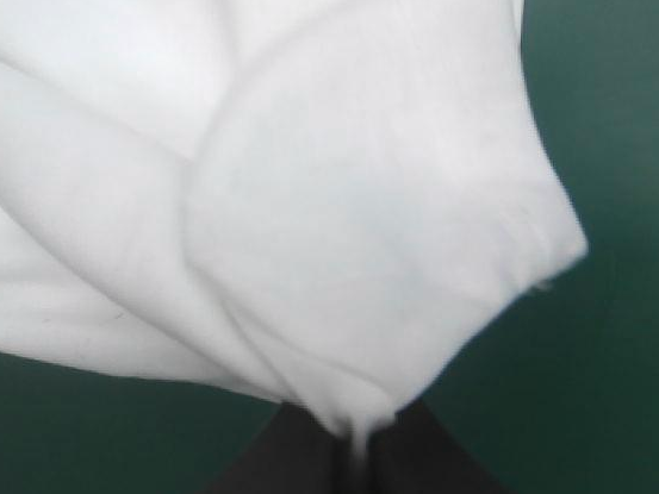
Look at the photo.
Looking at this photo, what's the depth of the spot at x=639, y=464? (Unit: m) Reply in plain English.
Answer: From the lens, the spot at x=639, y=464 is about 0.176 metres away.
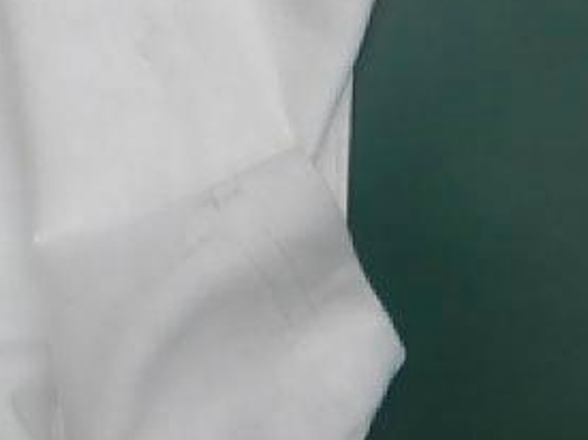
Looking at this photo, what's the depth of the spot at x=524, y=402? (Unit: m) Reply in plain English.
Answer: From the lens, the spot at x=524, y=402 is about 0.250 metres away.
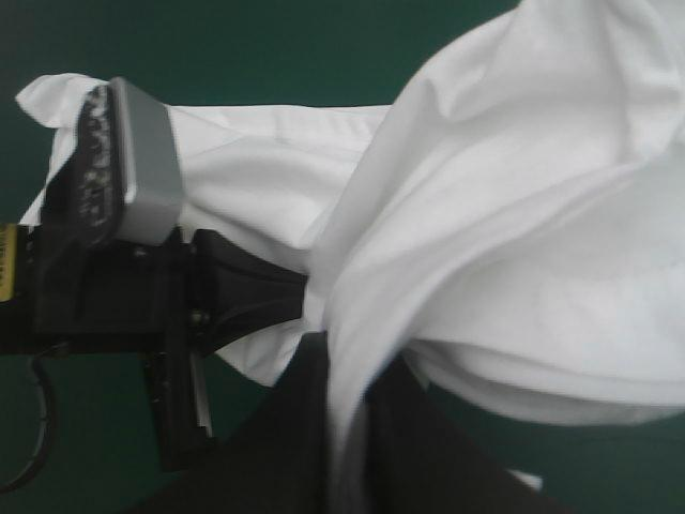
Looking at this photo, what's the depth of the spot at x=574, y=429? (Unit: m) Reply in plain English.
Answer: From the lens, the spot at x=574, y=429 is about 0.231 metres away.
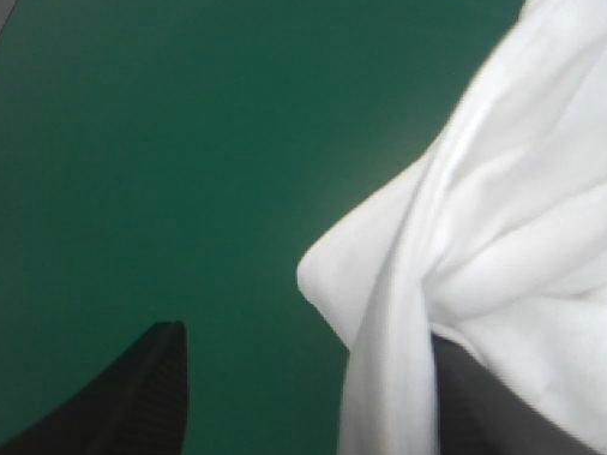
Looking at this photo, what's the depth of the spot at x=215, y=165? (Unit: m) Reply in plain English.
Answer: From the lens, the spot at x=215, y=165 is about 0.279 metres away.
